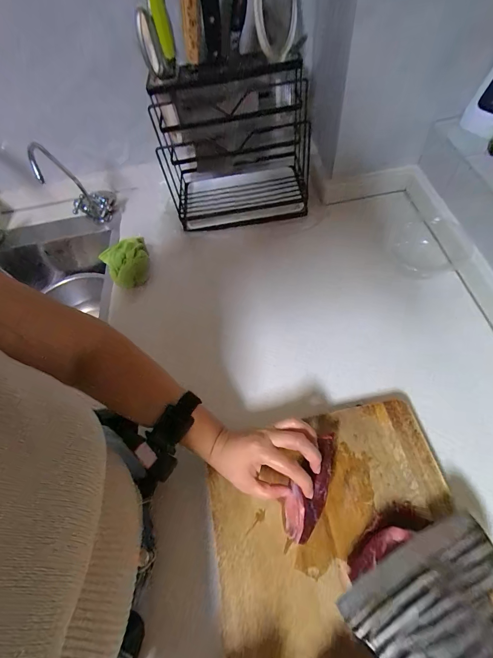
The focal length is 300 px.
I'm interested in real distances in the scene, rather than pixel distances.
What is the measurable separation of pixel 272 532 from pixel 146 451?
179 millimetres

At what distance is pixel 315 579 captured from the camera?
12.89 inches

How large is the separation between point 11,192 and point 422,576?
1.093 metres

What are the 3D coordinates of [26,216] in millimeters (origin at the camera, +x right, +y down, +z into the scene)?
(-587, -299, 792)

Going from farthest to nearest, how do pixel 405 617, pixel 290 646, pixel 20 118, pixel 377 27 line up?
pixel 20 118 > pixel 377 27 > pixel 290 646 > pixel 405 617

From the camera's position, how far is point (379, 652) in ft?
0.855

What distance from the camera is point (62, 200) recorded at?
779 millimetres

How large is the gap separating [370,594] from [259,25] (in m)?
0.762

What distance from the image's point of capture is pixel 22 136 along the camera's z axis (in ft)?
2.435

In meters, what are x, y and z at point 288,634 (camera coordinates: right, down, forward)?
(0.044, 0.315, 0.306)

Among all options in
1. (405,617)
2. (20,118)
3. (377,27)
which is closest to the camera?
(405,617)

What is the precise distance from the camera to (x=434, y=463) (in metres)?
0.367

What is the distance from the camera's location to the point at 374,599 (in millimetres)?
282

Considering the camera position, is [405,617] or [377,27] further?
[377,27]

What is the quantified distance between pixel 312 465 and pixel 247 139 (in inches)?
23.41

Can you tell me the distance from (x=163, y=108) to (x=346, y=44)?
0.348 meters

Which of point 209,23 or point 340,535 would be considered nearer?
point 340,535

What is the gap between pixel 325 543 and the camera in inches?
13.53

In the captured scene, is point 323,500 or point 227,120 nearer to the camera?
point 323,500

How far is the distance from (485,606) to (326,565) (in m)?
0.143

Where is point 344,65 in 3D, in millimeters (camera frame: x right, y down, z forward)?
(198, -534, 602)

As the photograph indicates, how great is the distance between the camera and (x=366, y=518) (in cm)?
35.0

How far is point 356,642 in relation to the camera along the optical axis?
295 millimetres
